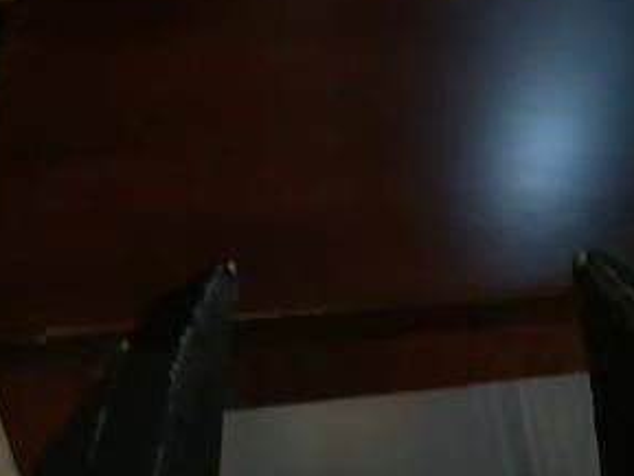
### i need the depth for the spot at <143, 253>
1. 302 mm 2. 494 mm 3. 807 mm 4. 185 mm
1.

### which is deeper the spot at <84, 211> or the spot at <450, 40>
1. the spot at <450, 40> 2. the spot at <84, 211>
1.

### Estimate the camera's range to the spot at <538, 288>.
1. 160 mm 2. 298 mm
2.

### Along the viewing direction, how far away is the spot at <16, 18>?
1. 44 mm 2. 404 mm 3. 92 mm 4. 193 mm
2.

